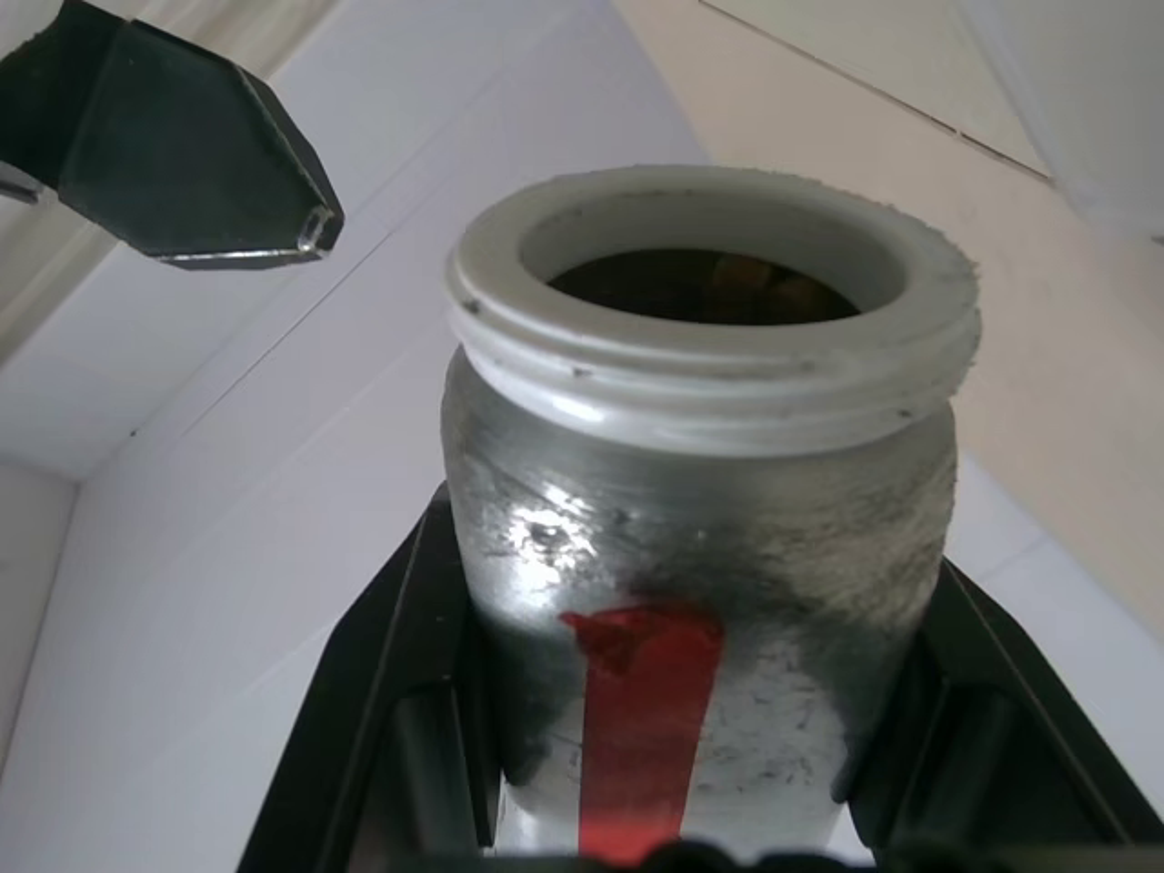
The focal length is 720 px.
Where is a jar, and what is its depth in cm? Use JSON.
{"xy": [704, 495], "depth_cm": 5.2}
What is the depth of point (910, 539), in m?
0.057
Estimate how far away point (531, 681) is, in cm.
6.3
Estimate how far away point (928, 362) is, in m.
0.051
